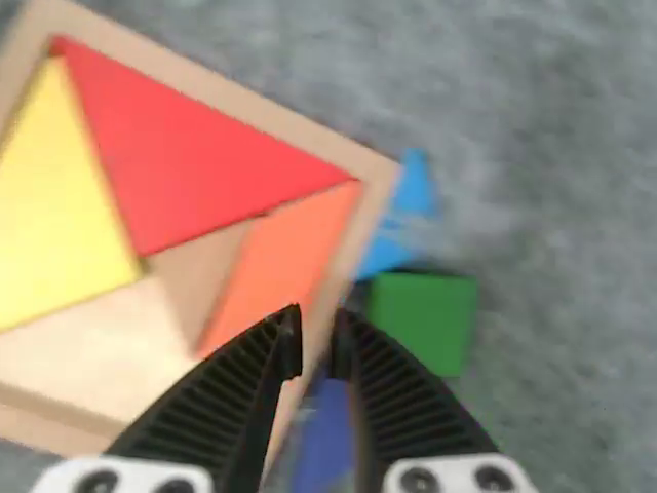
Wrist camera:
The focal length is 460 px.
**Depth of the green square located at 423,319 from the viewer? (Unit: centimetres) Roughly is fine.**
About 16cm

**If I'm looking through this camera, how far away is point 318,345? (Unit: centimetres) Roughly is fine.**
About 16cm

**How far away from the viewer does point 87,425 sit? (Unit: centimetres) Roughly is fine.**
About 15cm

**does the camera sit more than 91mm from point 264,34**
Yes

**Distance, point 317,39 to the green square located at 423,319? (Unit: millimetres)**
About 101mm

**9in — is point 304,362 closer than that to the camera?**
Yes

